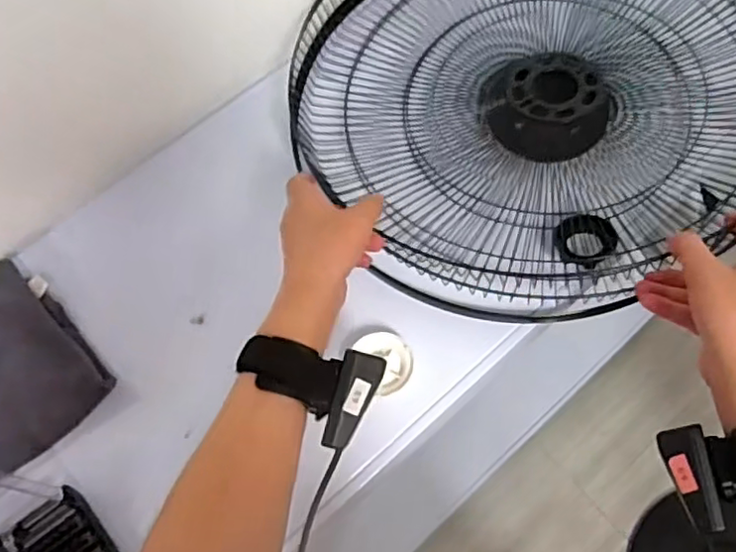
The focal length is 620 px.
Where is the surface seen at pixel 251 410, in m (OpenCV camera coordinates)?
(-0.070, 0.086, 0.400)

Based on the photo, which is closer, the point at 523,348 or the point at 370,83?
the point at 370,83

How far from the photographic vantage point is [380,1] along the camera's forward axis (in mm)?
751

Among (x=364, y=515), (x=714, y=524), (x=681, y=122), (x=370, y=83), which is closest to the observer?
(x=714, y=524)

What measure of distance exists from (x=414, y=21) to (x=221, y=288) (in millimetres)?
369

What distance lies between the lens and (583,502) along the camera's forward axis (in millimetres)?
1262

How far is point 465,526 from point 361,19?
104.9 cm

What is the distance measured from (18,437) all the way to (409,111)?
1.526 feet

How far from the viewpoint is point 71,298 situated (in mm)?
647

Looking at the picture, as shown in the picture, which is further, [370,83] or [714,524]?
[370,83]

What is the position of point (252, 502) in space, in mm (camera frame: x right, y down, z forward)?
(-68, 140, 383)

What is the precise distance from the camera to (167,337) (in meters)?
0.62

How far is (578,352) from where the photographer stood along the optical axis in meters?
1.24

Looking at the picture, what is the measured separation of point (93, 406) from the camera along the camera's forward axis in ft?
1.96

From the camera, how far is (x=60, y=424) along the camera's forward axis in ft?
1.94

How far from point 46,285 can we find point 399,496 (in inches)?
31.34

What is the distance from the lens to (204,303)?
629 mm

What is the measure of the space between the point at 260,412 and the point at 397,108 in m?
0.39

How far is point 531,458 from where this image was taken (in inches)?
52.05

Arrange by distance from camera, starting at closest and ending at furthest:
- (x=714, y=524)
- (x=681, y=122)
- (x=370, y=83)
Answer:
(x=714, y=524)
(x=681, y=122)
(x=370, y=83)

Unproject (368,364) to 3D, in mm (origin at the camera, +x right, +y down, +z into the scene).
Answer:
(4, 64, 444)
